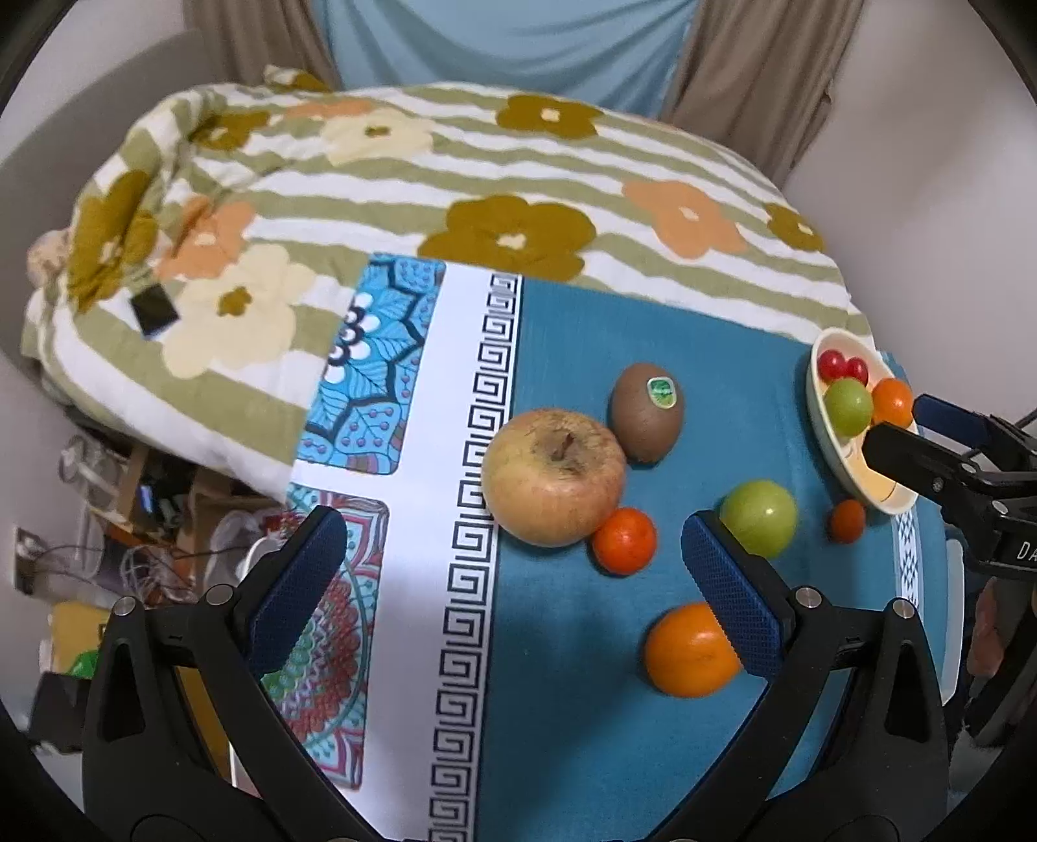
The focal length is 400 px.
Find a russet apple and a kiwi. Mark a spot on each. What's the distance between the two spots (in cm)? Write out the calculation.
Russet apple: pixel (555, 477), depth ≈ 17.6 cm
Kiwi: pixel (647, 413), depth ≈ 23.3 cm
Offset across the image ≈ 6.7 cm
Depth offset = 23.3 − 17.6 = 5.7 cm
Total distance = √(offset across the image² + depth offset²) = √(6.7² + 5.7²) = 8.8 cm
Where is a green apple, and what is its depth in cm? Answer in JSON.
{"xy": [760, 519], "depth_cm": 19.6}
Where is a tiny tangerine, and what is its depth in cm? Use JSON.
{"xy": [848, 520], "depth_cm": 22.2}
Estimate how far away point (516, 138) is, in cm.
79.9
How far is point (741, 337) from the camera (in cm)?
33.2
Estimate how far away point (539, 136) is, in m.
0.812
